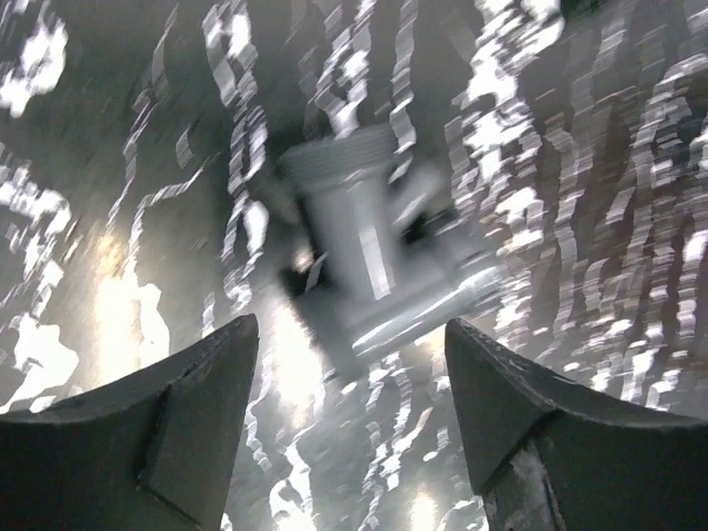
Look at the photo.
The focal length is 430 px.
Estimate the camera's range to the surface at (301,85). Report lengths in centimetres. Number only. 24.4
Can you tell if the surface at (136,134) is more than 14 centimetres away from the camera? Yes
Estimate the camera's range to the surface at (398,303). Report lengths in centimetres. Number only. 26.1
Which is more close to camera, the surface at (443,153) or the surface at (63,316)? surface at (63,316)
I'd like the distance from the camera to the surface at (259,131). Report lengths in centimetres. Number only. 24.1
